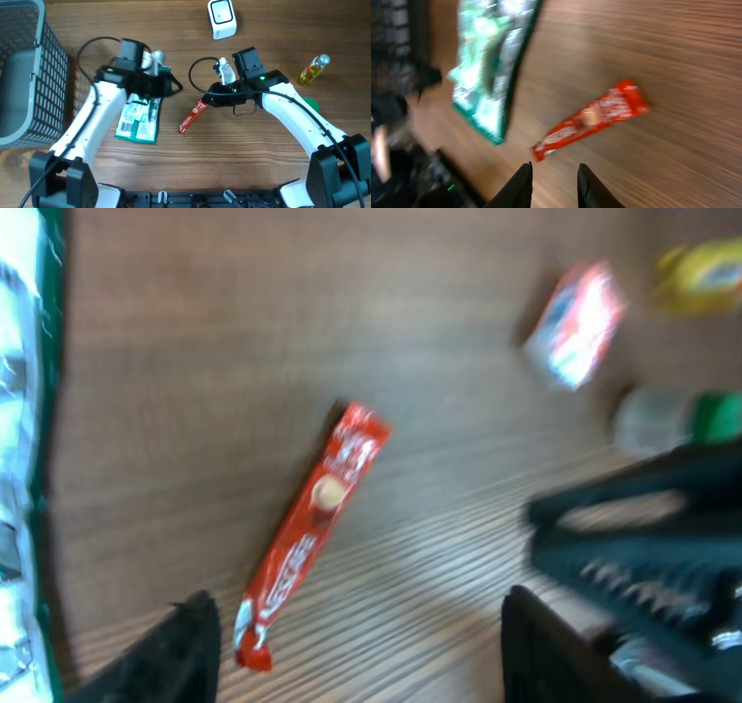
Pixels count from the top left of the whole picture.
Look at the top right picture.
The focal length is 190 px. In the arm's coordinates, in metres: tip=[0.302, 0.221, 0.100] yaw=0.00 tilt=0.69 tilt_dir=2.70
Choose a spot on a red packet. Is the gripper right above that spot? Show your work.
Red packet: at (594, 118)
Where the gripper would land: (623, 125)
Error right in the image ≈ -0.027 m
Error up in the image ≈ 0.005 m
Image right, in the arm's axes = (cos(yaw), sin(yaw)) = (cos(0.00), sin(0.00)) = (1.000, 0.000)
Image up, in the arm's axes = (-sin(yaw), cos(yaw)) = (0.000, 1.000)
Move = error right × image right + error up × image up = -0.027 × (1.000, 0.000) + 0.005 × (0.000, 1.000) = (-0.027, 0.005) m
Target = tip + move = (0.302, 0.221) + (-0.027, 0.005) = (0.275, 0.226) m
Distance to move = √((-0.027)² + 0.005²) = 0.027 m
Lined up (within 0.02 m)? 0.027 ≥ 0.02, so no
